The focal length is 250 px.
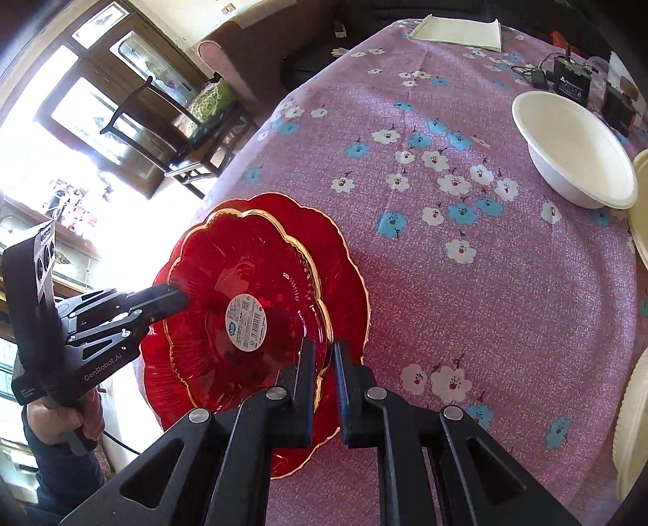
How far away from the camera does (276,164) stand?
0.243 metres

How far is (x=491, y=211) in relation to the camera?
0.146m

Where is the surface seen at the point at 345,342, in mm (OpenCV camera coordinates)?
(12, 30, 113)

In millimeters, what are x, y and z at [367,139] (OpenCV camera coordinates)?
(47, -136, 213)

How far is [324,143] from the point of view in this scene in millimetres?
231

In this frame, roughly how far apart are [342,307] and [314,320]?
19mm

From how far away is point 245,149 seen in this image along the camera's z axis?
28.3 centimetres

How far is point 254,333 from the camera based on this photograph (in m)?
0.175

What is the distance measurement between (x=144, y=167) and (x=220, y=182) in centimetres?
289.6

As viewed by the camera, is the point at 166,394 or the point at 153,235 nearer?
the point at 166,394

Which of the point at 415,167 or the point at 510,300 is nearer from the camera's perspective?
the point at 510,300

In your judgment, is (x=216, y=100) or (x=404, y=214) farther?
(x=216, y=100)

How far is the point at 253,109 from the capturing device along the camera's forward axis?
1.071m

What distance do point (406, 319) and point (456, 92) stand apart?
26.0 centimetres

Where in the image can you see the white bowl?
(574,149)

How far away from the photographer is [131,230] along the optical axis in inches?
86.29

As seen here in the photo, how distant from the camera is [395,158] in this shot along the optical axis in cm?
19.4

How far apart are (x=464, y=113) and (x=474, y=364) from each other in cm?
23.2
